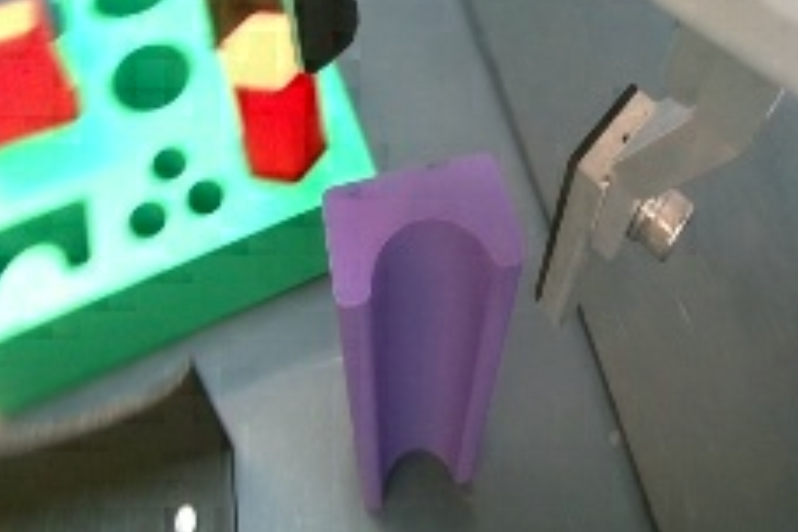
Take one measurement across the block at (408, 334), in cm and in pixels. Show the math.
True size ≈ 5.5 cm
Endpoints: (344, 343), (507, 321)
Size in pixels = √((507 - 344)² + (343 - 321)²) = 164 px
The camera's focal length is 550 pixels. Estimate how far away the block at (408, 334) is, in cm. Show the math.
Distance from the camera = focal length · true size / size in pixels = 550 · 5.5 / 164 = 18.4 cm
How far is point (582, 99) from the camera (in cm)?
35.4
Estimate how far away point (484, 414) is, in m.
0.233
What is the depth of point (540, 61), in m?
0.387
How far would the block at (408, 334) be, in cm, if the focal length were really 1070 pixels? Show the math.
Distance from the camera = focal length · true size / size in pixels = 1070 · 5.5 / 164 = 35.9 cm
